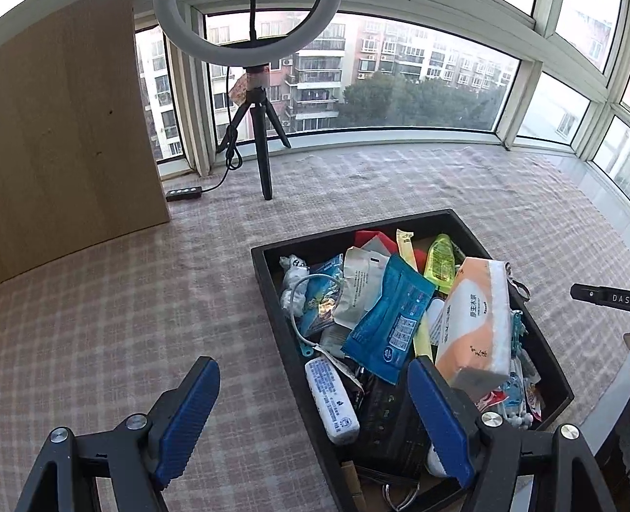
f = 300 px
Looking at this photo, what's the depth of the power strip near (183, 193), in centimetres? Tell me briefly.
Answer:
Looks like 47.8 centimetres.
What's the camera's distance to the white tube near (331, 399), in centimetres? Tell me briefly.
Answer:
The white tube near (331, 399) sits about 21.9 centimetres away.
Which is nearer in depth, the black tray near (271, 285) or the orange tissue pack near (477, 324)? Tell me briefly.
Answer:
Looks like the orange tissue pack.
Along the viewing direction, how far away is the blue pouch near (392, 319), in centimetres? Tell me briefly.
Answer:
Depth: 27.8 centimetres.
Depth check: which is nearer the camera, the tripod near (256, 110) or the surface at (506, 353)? Tell me briefly.
Answer:
The surface at (506, 353) is closer.
Can you tell if the surface at (351, 416) is closer to the camera than the surface at (235, 198)?
Answer:
Yes
